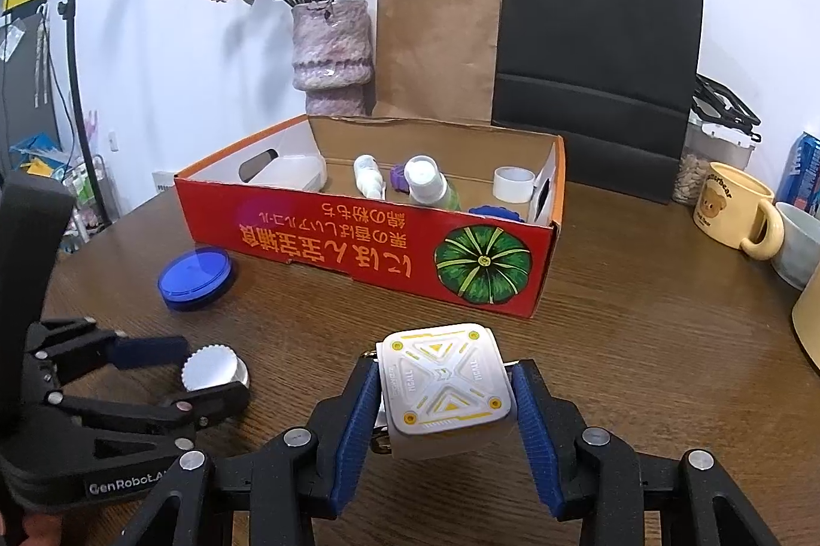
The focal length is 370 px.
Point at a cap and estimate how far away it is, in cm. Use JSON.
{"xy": [427, 182], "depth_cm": 18.4}
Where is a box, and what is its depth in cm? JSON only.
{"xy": [393, 244], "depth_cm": 23.0}
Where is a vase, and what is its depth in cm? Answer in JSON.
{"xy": [330, 31], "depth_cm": 43.9}
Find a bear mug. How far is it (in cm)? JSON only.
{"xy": [732, 209], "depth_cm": 31.9}
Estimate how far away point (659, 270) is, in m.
0.294
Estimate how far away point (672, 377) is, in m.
0.196
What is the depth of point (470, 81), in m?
0.468
